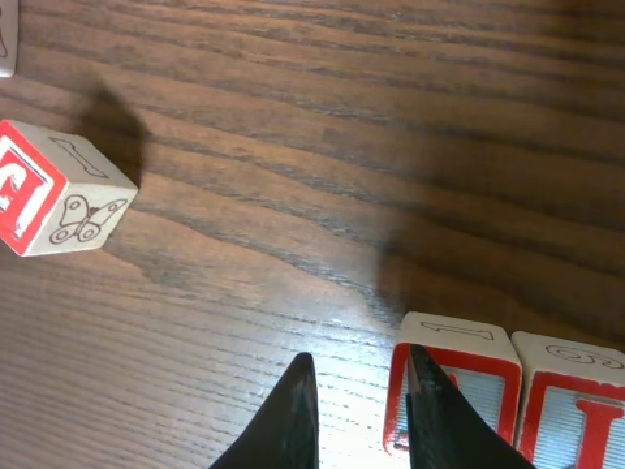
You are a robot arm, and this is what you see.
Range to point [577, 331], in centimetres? 11.3
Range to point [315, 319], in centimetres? 13.6
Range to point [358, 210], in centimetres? 13.0
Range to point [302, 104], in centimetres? 13.4
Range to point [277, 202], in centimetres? 13.8
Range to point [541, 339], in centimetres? 11.1
